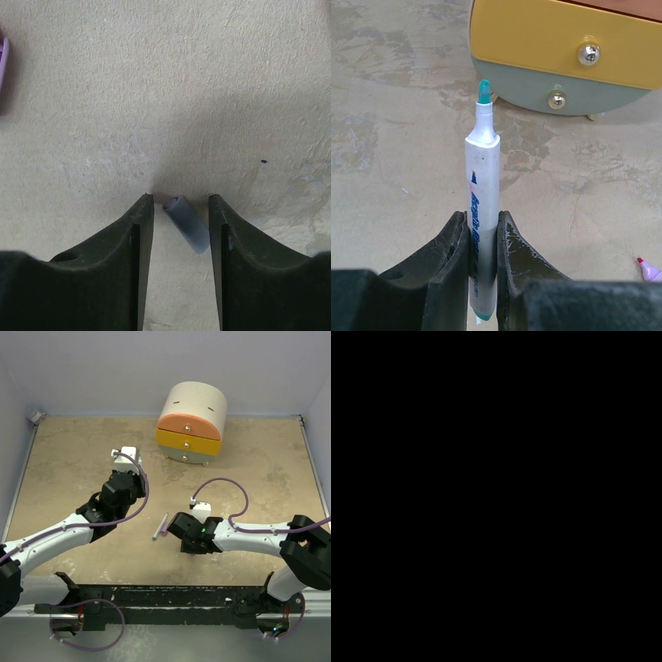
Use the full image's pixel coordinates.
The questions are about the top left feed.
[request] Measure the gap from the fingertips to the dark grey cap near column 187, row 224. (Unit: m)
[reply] 0.014
